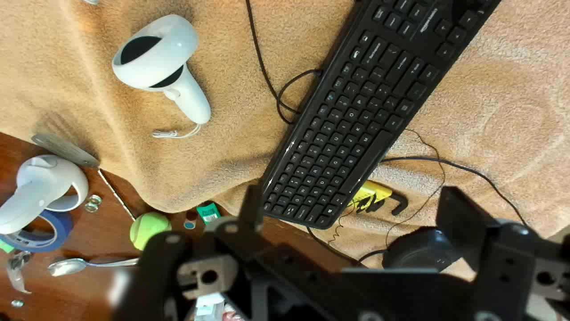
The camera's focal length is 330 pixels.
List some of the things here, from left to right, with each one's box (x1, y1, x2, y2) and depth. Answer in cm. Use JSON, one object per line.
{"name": "blue tape roll", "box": [0, 210, 73, 253], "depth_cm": 53.6}
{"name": "beige towel", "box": [0, 0, 570, 257], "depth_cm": 44.2}
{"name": "white VR controller", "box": [0, 155, 89, 234], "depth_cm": 45.3}
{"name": "metal spoon", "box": [48, 258, 138, 277], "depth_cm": 61.6}
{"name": "white VR controller", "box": [112, 14, 211, 124], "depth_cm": 31.6}
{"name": "green tennis ball", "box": [130, 212, 171, 251], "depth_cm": 51.5}
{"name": "green small box", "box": [196, 202, 221, 225], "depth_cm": 53.8}
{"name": "black keyboard", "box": [262, 0, 500, 229], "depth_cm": 37.3}
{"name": "yellow tool", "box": [353, 181, 408, 216], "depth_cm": 51.0}
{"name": "black computer mouse", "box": [383, 227, 460, 272], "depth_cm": 55.3}

